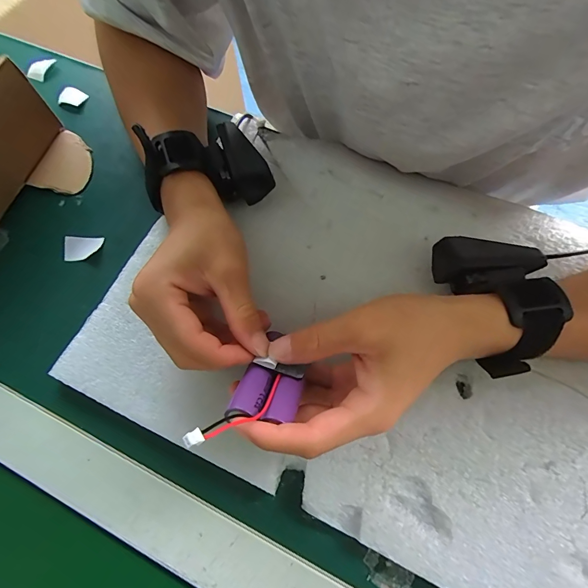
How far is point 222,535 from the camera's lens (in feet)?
0.745

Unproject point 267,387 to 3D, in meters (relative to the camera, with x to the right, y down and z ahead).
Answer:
(-0.015, 0.052, 0.202)

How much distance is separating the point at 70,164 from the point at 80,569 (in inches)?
21.85

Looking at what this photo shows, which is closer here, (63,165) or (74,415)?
(74,415)

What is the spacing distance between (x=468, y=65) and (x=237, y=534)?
0.978 feet

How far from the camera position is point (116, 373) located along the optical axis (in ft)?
0.831

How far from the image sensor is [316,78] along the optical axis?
0.844 ft

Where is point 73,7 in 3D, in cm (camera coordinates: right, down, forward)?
(-38.1, -49.5, 62.2)

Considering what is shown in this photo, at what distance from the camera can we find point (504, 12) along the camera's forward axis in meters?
0.165

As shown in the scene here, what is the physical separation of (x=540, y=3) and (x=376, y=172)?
15.7 cm

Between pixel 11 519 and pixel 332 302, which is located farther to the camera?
pixel 11 519

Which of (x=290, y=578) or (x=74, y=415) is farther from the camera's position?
(x=74, y=415)

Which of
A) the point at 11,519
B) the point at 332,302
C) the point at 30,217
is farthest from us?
the point at 11,519

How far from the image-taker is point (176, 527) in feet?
0.752

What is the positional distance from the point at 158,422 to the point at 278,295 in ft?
0.393

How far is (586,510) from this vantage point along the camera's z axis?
0.716ft

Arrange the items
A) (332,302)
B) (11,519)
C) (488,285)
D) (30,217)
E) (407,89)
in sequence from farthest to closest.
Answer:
(11,519) → (30,217) → (332,302) → (488,285) → (407,89)

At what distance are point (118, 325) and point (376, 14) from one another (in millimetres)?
256

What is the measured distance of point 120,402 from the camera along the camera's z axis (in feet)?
0.807

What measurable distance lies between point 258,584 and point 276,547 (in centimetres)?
2.1

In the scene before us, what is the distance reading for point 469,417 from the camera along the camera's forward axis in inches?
9.53

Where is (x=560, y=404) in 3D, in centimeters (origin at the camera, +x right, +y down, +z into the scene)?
(17.8, 7.4, 24.1)

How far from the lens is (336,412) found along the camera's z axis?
0.590ft
